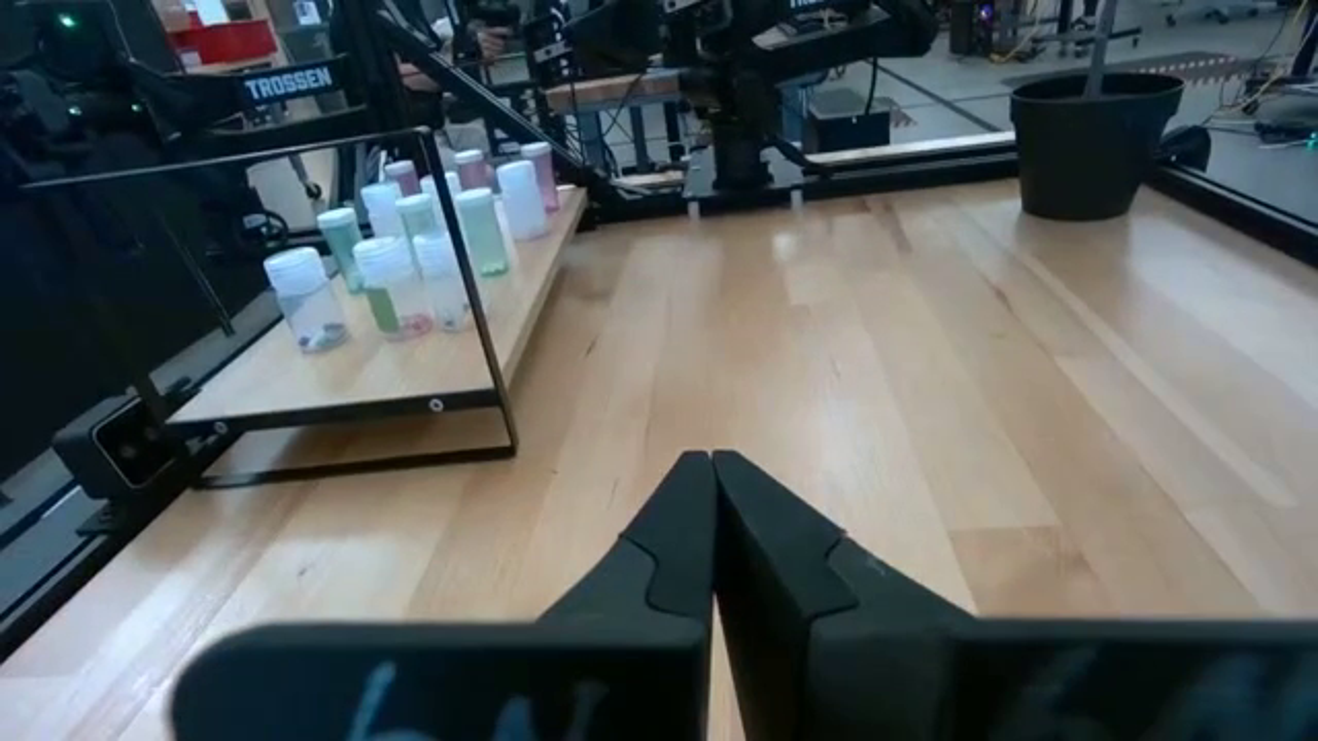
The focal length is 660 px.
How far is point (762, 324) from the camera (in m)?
0.473
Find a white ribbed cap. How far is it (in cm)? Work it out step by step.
Position in the image: (295, 268)
Edges: (270, 282), (319, 262)
Size in the image = √((319 − 270)² + (282 − 262)²) = 53 px
Real size ≈ 3.2 cm
Distance = focal length × real size ÷ size in the image = 660 × 3.2 ÷ 53 = 39.8 cm
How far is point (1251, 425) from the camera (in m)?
0.306
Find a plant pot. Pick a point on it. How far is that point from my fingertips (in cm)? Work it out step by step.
Where the fingertips would meet: at (729, 481), depth ≈ 10.9 cm
Plant pot: at (1086, 140), depth ≈ 51.6 cm
Forward = object depth − fingertip depth = 51.6 − 10.9 = 40.7 cm
Right of the fingertips ≈ 32.2 cm
Down from the fingertips ≈ -19.9 cm
Distance = √(forward² + right² + down²) = √(40.7² + 32.2² + (-19.9)²) = 55.6 cm
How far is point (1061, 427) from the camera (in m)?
0.326
